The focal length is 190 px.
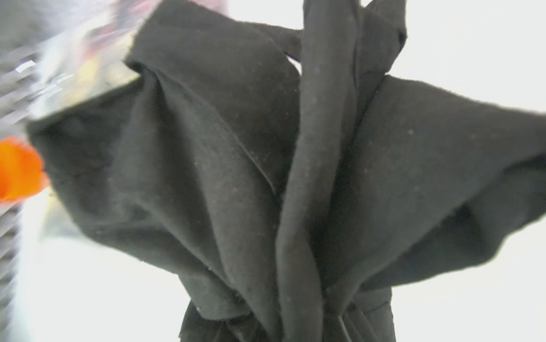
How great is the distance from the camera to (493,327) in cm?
14.9

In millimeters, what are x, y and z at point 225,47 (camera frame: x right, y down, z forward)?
(-17, -42, 70)

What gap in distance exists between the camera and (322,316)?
66mm

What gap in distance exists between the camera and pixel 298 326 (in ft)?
0.197

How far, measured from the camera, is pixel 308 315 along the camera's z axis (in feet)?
0.203

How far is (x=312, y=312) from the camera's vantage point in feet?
0.207

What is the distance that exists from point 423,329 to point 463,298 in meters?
0.041

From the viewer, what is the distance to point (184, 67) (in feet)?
0.210

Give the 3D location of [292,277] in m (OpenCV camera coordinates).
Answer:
(0.007, 0.033, 0.065)

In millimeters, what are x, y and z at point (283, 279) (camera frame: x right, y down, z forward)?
(4, 34, 66)

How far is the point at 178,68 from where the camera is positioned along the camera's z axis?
6.3 centimetres

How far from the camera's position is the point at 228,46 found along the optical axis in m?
0.070

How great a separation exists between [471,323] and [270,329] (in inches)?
7.74

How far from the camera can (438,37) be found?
0.587ft
